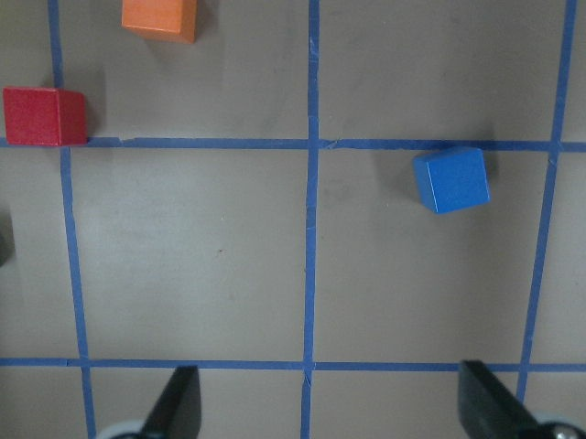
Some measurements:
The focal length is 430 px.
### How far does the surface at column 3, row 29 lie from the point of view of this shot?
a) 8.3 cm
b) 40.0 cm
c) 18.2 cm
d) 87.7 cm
b)

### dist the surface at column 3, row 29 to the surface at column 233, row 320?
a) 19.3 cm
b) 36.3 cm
b)

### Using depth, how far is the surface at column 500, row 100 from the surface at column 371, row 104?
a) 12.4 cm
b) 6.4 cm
a)

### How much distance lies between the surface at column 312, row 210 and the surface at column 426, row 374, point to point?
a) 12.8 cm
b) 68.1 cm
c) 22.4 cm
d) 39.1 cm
c)

